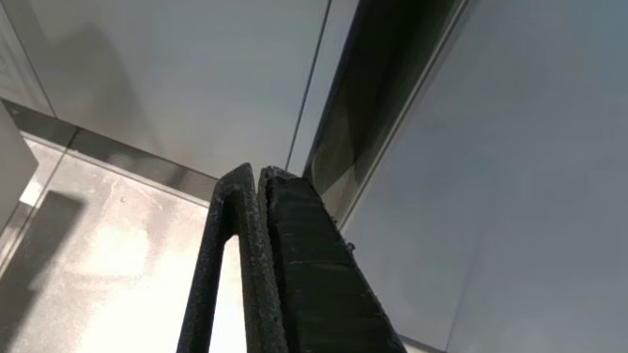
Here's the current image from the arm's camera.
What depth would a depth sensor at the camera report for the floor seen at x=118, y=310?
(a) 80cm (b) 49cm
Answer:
a
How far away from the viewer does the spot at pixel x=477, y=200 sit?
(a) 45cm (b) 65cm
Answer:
a
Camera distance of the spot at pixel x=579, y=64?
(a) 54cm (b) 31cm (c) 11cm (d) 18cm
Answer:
b
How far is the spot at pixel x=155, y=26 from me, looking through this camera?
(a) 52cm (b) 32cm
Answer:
a
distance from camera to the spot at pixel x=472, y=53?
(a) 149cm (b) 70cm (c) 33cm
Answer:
c
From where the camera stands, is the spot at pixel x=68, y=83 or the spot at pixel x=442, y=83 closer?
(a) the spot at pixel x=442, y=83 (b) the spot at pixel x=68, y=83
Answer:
a
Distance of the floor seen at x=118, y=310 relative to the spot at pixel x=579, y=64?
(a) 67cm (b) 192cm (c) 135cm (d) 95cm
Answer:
a
